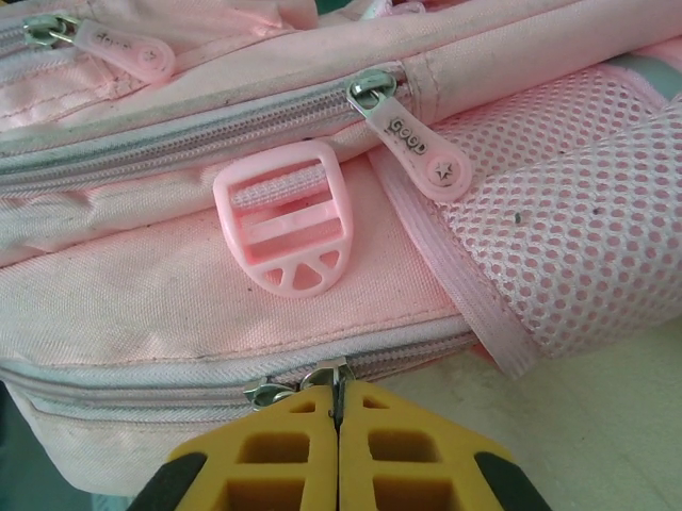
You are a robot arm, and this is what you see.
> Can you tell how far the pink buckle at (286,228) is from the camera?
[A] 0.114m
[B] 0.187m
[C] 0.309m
A
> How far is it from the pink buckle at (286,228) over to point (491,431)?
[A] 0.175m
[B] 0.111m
A
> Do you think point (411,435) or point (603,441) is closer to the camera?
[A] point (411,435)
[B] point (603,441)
A
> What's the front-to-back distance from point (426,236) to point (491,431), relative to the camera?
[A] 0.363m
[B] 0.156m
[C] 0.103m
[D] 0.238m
C
